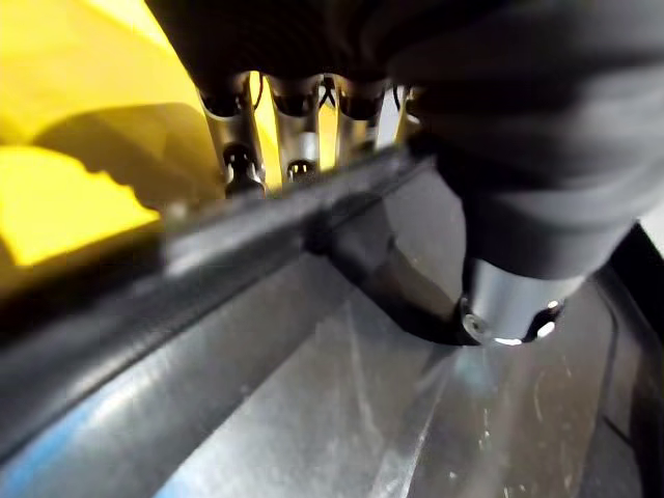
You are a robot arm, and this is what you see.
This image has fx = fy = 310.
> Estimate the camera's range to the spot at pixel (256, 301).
That's 9.4cm.
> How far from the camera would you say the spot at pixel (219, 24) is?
It's roughly 6.3cm from the lens.
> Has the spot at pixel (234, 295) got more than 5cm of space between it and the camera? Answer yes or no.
yes
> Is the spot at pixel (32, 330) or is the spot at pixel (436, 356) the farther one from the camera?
I think the spot at pixel (436, 356).
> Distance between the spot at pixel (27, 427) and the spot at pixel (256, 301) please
Roughly 5.4cm in a straight line.
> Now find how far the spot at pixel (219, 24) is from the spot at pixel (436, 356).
Roughly 12.1cm.
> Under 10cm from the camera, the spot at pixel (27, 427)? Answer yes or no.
yes
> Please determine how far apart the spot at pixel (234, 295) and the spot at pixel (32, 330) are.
Just about 4.3cm.
